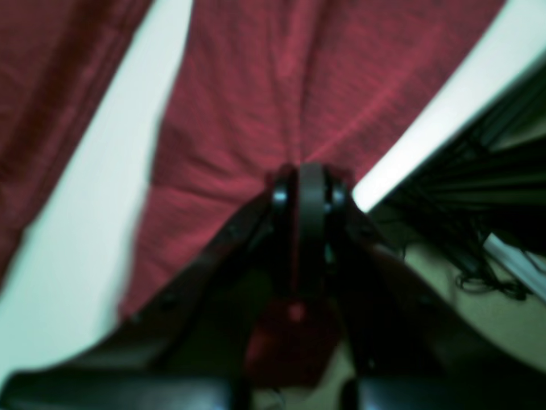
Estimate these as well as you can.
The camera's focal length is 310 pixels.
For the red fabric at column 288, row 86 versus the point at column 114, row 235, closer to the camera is the red fabric at column 288, row 86.
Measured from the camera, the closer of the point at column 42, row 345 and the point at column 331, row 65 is the point at column 331, row 65.
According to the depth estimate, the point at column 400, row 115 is 115 mm from the camera.
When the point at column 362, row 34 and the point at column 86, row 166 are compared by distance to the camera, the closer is the point at column 362, row 34.
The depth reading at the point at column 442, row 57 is 109 mm.
